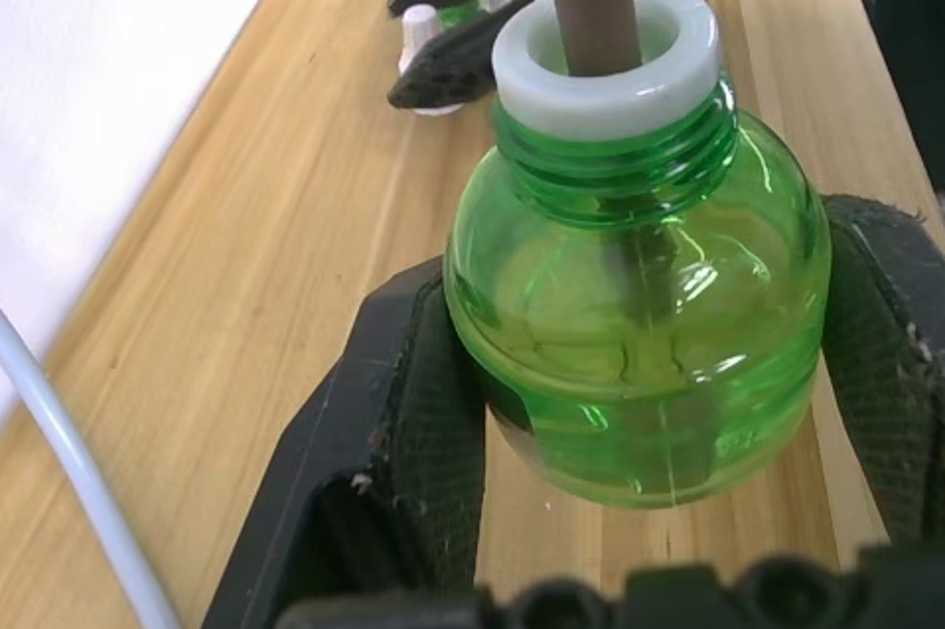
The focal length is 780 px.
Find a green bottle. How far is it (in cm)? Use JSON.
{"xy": [636, 332], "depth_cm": 7.7}
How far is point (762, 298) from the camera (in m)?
0.079
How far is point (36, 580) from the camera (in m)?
0.212
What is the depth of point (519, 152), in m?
0.076
